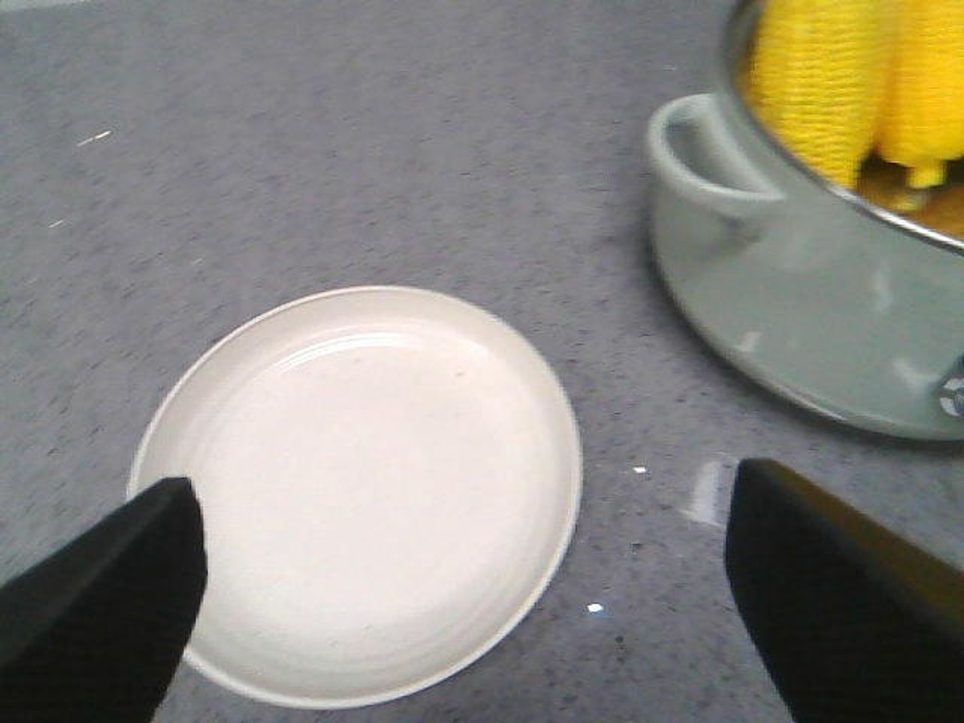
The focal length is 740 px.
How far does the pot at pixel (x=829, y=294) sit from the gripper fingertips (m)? I estimate 0.243 meters.
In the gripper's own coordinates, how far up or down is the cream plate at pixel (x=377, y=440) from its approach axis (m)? The gripper should go 0.106 meters down.
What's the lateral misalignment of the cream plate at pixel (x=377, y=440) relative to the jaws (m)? Best guess: 0.038 meters left.
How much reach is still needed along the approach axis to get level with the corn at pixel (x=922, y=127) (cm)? About 27.0 centimeters.
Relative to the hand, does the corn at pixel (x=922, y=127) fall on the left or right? Right for the corn at pixel (x=922, y=127).
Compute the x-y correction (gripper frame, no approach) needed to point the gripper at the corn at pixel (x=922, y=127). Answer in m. The gripper should go 0.226 meters right and 0.030 meters up.
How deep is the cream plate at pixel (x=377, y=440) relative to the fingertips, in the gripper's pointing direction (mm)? 209 millimeters or so.
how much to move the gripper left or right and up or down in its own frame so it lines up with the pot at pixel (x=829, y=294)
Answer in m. To line the gripper up with the pot at pixel (x=829, y=294) in its own frame, it should move 0.152 meters right and 0.027 meters down.
